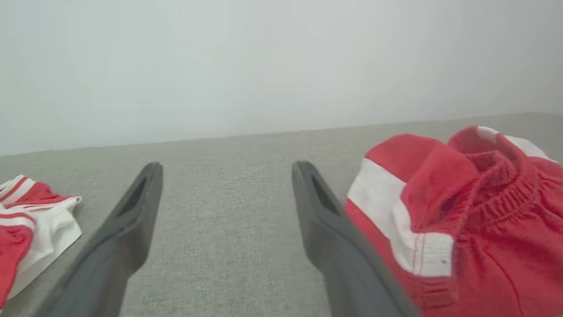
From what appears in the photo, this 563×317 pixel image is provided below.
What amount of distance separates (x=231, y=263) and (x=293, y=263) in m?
0.05

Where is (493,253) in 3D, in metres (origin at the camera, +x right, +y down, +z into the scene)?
(0.133, 0.061, 0.225)

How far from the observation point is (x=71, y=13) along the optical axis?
47.5 centimetres

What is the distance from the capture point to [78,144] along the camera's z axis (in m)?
0.57

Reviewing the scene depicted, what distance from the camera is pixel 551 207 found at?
240 mm

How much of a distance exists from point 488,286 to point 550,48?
2.478ft

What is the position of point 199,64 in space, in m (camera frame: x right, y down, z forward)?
(-0.144, -0.168, 0.569)

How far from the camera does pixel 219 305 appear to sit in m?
0.22

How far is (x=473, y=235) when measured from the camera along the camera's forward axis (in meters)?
0.23

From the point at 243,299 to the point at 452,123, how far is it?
47.0 centimetres

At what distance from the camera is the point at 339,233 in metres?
0.08

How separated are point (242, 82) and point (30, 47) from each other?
14.53 inches

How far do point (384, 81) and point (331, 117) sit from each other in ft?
0.40

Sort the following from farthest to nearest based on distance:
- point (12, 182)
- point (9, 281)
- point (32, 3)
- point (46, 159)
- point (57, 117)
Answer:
point (57, 117) → point (32, 3) → point (46, 159) → point (12, 182) → point (9, 281)

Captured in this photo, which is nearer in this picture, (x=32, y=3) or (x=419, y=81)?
(x=32, y=3)

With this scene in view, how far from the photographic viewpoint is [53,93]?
0.52 m

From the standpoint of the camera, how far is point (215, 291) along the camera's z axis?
0.753 ft

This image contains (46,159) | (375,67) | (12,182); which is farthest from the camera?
(375,67)

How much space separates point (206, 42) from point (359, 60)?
290 mm

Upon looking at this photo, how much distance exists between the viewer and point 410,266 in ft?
0.61

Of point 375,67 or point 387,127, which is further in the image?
point 375,67

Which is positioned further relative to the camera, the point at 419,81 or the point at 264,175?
the point at 419,81

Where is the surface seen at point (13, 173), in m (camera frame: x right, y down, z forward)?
(-0.343, 0.020, 0.365)
